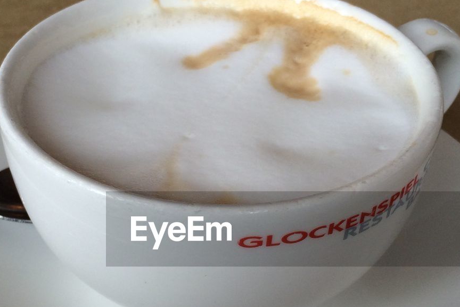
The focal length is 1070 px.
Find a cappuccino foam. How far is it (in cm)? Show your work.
Pixel: (225, 102)
Opposite edges: (21, 107), (416, 96)
Span in the image = sqrt((416 - 21)^2 + (107 - 96)^2) = 395 px
True span: about 9.6 cm
Distance from the camera = focal length * true span / span in the image = 1070 * 9.6 / 395 = 26.0 cm
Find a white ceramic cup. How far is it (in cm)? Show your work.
Pixel: (261, 232)
Opposite edges: (19, 187), (418, 184)
Span in the image = sqrt((418 - 19)^2 + (187 - 184)^2) = 399 px
True span: about 8.7 cm
Distance from the camera = focal length * true span / span in the image = 1070 * 8.7 / 399 = 23.3 cm
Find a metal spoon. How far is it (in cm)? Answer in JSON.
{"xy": [1, 198], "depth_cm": 28.1}
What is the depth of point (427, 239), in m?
0.281
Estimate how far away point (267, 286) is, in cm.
23.1
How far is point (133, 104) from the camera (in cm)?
25.7
